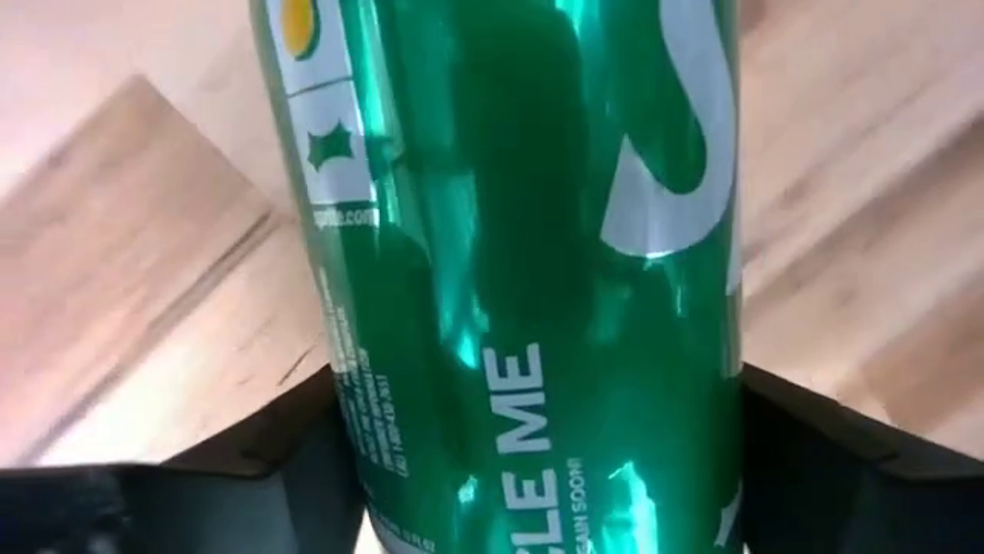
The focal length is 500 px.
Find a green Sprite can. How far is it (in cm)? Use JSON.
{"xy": [511, 128], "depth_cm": 5.4}
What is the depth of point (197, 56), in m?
0.10
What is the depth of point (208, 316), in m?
0.12
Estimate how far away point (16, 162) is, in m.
0.10
